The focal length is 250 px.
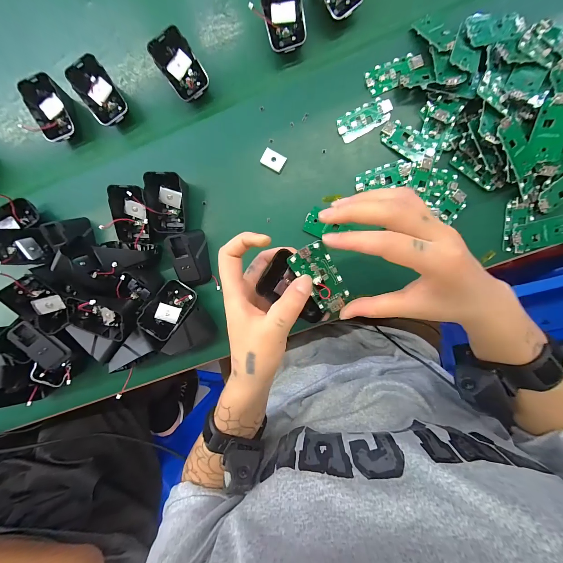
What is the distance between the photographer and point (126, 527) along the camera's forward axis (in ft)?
1.39

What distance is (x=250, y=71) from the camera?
0.32 metres

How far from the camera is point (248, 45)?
31.6cm

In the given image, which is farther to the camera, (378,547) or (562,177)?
(562,177)

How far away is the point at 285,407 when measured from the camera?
34.7cm

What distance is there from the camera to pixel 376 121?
0.30 m

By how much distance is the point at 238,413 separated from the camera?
244 mm

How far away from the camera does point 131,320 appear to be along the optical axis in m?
0.32

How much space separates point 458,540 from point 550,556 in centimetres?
4.3

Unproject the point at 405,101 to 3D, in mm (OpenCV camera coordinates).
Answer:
(147, -214, 301)

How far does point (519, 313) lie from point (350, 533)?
0.719 ft

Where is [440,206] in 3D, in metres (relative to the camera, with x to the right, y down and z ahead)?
(0.189, -0.090, 0.302)

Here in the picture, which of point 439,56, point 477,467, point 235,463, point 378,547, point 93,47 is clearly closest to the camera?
point 378,547

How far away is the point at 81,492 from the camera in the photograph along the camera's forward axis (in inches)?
15.55

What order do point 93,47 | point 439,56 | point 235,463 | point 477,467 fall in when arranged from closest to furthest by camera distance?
point 477,467 < point 235,463 < point 439,56 < point 93,47

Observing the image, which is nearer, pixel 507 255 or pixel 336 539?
pixel 336 539

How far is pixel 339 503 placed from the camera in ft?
0.63

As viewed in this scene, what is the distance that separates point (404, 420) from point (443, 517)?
0.13 meters

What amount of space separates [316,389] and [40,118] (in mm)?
506

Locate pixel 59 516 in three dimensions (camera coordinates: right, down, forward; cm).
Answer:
(-35.0, 37.0, 39.8)

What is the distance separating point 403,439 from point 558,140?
346 millimetres

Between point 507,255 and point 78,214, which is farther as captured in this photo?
point 78,214

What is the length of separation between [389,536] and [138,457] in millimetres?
517
